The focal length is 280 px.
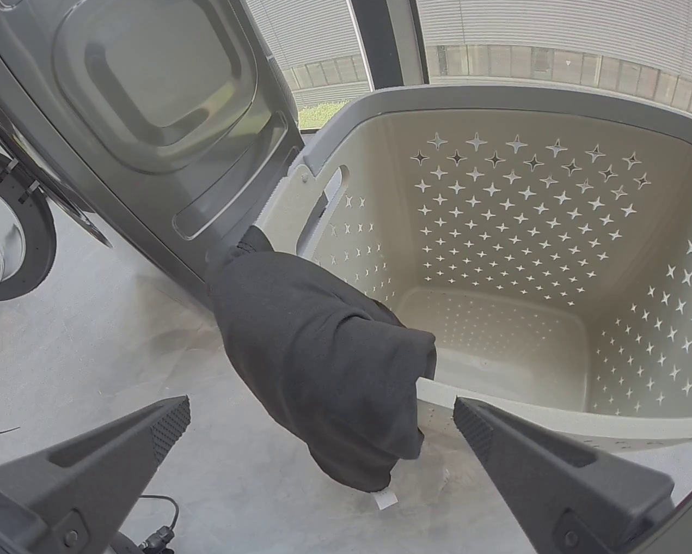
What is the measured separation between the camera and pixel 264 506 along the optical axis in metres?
0.37

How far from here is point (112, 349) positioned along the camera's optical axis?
0.64 metres

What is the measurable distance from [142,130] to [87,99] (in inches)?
3.04

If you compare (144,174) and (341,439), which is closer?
(341,439)

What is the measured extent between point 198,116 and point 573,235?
1.680ft

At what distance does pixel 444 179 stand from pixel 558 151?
127mm

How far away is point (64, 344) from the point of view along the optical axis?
71.3 centimetres

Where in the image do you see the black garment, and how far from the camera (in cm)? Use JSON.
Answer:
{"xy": [324, 361], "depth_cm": 12.0}

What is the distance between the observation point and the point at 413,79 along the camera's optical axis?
1.642 feet

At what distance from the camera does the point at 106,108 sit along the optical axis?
218mm

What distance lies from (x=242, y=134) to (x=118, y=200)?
22.4 cm

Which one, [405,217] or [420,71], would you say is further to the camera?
[420,71]

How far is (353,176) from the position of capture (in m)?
0.28

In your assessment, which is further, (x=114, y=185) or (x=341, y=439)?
(x=114, y=185)

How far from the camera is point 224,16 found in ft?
0.98

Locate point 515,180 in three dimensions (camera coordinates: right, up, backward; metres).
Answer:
(0.186, 0.100, -0.273)

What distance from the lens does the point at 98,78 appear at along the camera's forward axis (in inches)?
7.71

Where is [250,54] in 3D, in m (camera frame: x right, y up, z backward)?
(-0.150, 0.366, -0.366)
